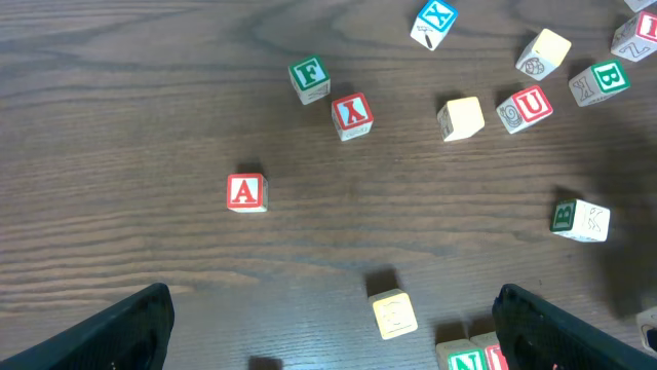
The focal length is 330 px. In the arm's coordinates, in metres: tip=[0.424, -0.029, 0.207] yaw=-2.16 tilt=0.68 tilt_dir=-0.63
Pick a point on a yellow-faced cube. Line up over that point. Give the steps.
Yellow-faced cube: pixel (391, 302)
Where the gripper would land: (322, 274)
Gap right in the image ≈ 0.057 m
Gap up in the image ≈ -0.020 m
Image right, in the arm's axes = (cos(yaw), sin(yaw)) = (cos(-2.16), sin(-2.16)) = (-0.556, -0.831)
Image up, in the arm's axes = (-sin(yaw), cos(yaw)) = (0.831, -0.556)
Move = gap right · image right + gap up · image up = 0.057 · (-0.556, -0.831) + (-0.020) · (0.831, -0.556) = (-0.048, -0.036) m
Goal = tip + move = (0.424, -0.029) + (-0.048, -0.036) = (0.376, -0.065) m
Length of the move = √((-0.048)² + (-0.036)²) = 0.060 m
Lined up already (within 0.02 m)? 0.060 ≥ 0.02, so no
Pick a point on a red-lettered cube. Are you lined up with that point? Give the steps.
Red-lettered cube: pixel (247, 191)
Where the gripper would land: (322, 274)
Gap right in the image ≈ -0.065 m
Gap up in the image ≈ 0.070 m
Image right, in the arm's axes = (cos(yaw), sin(yaw)) = (cos(-2.16), sin(-2.16)) = (-0.556, -0.831)
Image up, in the arm's axes = (-sin(yaw), cos(yaw)) = (0.831, -0.556)
Move = gap right · image right + gap up · image up = -0.065 · (-0.556, -0.831) + 0.070 · (0.831, -0.556) = (0.094, 0.015) m
Goal = tip + move = (0.424, -0.029) + (0.094, 0.015) = (0.518, -0.014) m
Length of the move = √(0.094² + 0.015²) = 0.095 m
Lined up (within 0.02 m)? 0.095 ≥ 0.02, so no
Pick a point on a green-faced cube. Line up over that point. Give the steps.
Green-faced cube: pixel (580, 220)
Where the gripper would land: (322, 274)
Gap right in the image ≈ 0.222 m
Gap up in the image ≈ 0.047 m
Image right, in the arm's axes = (cos(yaw), sin(yaw)) = (cos(-2.16), sin(-2.16)) = (-0.556, -0.831)
Image up, in the arm's axes = (-sin(yaw), cos(yaw)) = (0.831, -0.556)
Move = gap right · image right + gap up · image up = 0.222 · (-0.556, -0.831) + 0.047 · (0.831, -0.556) = (-0.084, -0.211) m
Goal = tip + move = (0.424, -0.029) + (-0.084, -0.211) = (0.340, -0.240) m
Length of the move = √((-0.084)² + (-0.211)²) = 0.227 m
Lined up already (within 0.02 m)? 0.227 ≥ 0.02, so no
